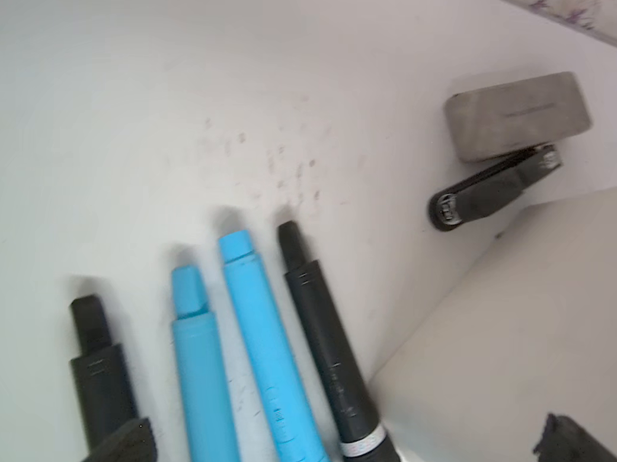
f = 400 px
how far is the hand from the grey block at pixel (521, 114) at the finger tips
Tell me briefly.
My estimate: 0.385 metres.

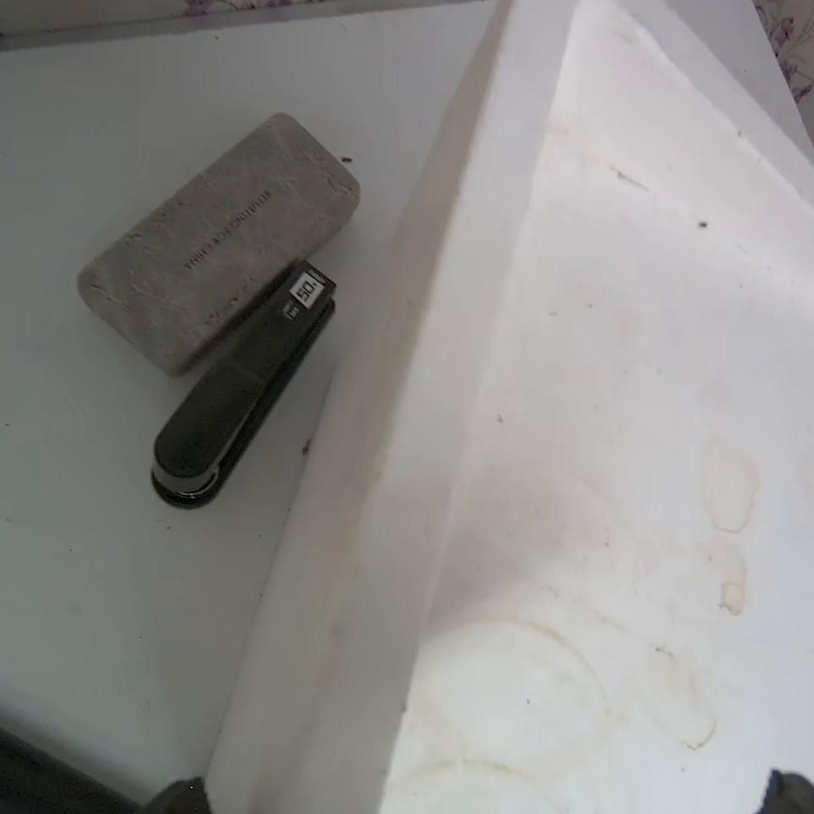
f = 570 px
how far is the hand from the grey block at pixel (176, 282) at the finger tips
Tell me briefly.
My estimate: 0.316 metres.

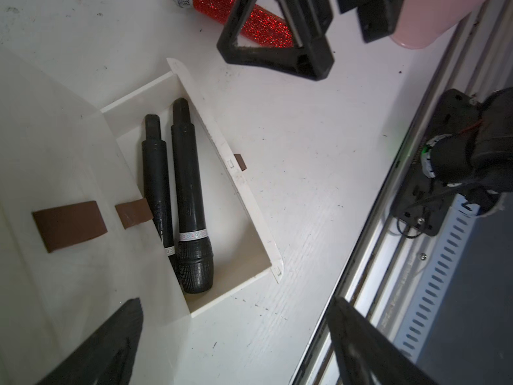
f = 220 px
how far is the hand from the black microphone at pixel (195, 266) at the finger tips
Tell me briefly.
My estimate: 0.184 metres.

